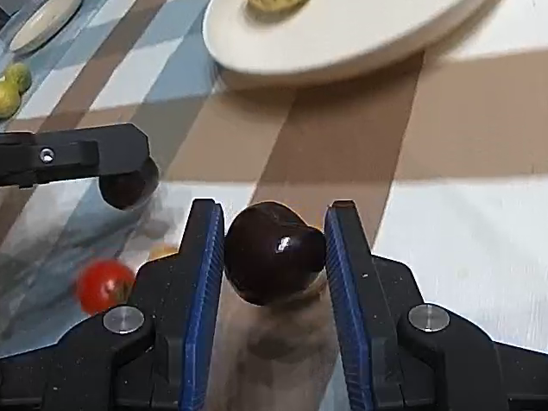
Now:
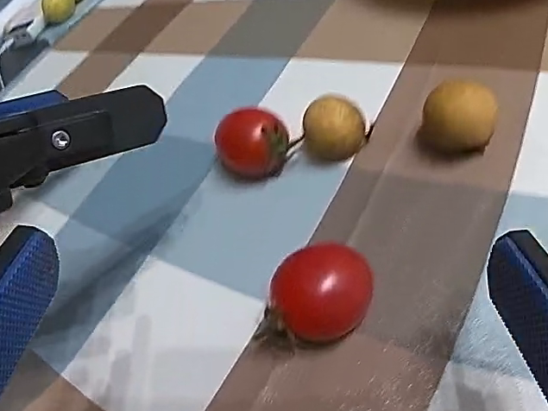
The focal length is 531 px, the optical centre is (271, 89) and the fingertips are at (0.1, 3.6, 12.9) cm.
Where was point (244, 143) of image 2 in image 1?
[96, 299]
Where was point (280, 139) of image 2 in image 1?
[127, 292]
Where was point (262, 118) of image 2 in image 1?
[113, 271]
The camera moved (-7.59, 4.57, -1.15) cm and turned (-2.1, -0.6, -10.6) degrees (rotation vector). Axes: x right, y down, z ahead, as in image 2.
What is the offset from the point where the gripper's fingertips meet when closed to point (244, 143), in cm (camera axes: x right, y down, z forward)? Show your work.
Same point in image 1: (96, 299)
Lens distortion: too large to triangulate
Depth by eye ≈ 22.4 cm
Right of the camera = (x − centre x) × depth ÷ focal length = (244 − 271) × 22.4 ÷ 531 = -1.1 cm
Down from the camera = (y − centre y) × depth ÷ focal length = (143 − 89) × 22.4 ÷ 531 = 2.3 cm
Offset = (right, down, depth) − fingertips = (-1.1, 2.3, 22.4) − (0.1, 3.6, 12.9) = (-1.2, -1.3, 9.5) cm
Would the fingertips close on that exact spot? no
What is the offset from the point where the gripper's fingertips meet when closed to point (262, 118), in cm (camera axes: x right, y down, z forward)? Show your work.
Same point in image 1: (113, 271)
Lens distortion: too large to triangulate
Depth by eye ≈ 22.8 cm
Right of the camera = (x − centre x) × depth ÷ focal length = (262 − 271) × 22.8 ÷ 531 = -0.4 cm
Down from the camera = (y − centre y) × depth ÷ focal length = (118 − 89) × 22.8 ÷ 531 = 1.2 cm
Offset = (right, down, depth) − fingertips = (-0.4, 1.2, 22.8) − (0.1, 3.6, 12.9) = (-0.5, -2.4, 9.9) cm
Would the fingertips close on that exact spot? no
